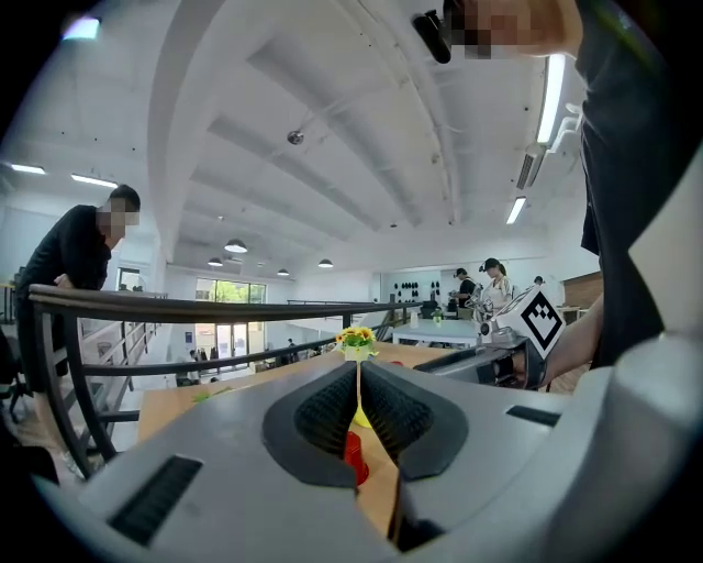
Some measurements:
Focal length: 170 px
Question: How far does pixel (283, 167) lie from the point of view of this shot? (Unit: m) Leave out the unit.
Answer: 2.81

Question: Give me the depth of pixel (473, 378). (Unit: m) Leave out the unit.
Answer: 0.14

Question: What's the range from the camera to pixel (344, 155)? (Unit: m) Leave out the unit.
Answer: 2.74

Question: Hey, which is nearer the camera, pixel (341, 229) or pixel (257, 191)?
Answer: pixel (257, 191)

